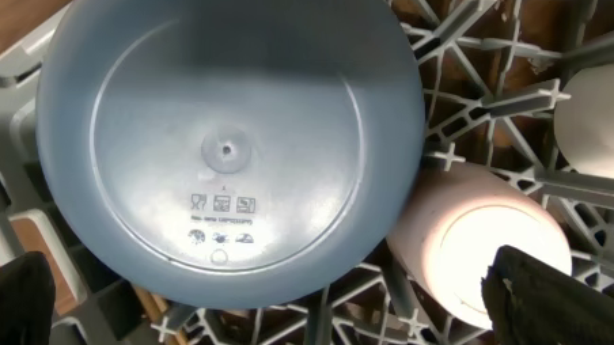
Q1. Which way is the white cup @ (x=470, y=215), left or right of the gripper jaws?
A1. I'm going with right.

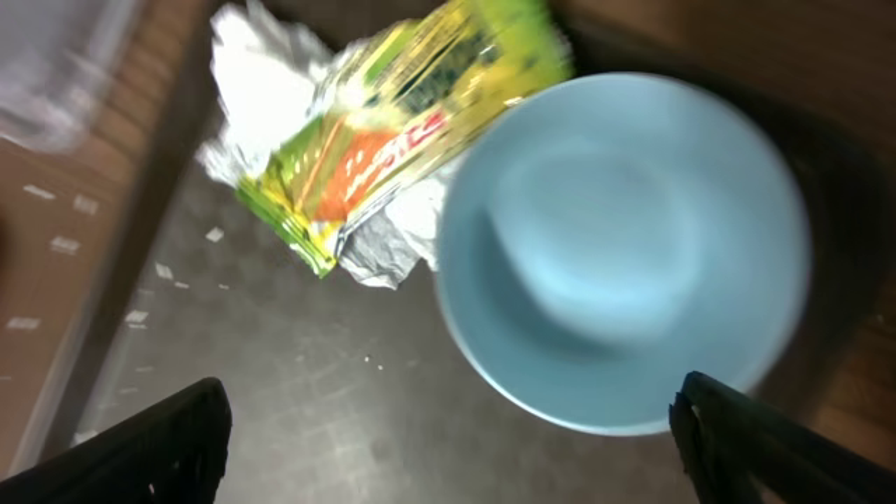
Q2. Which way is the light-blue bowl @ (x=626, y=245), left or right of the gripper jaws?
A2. I'm going with right.

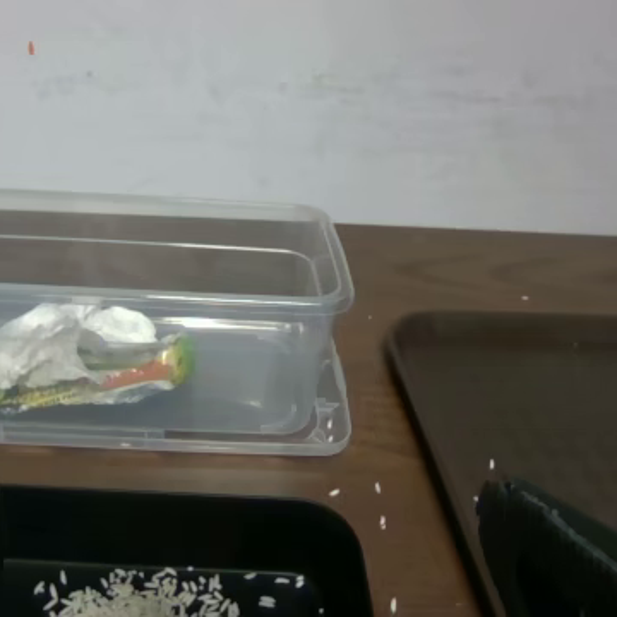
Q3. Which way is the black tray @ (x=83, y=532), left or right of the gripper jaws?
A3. I'm going with left.

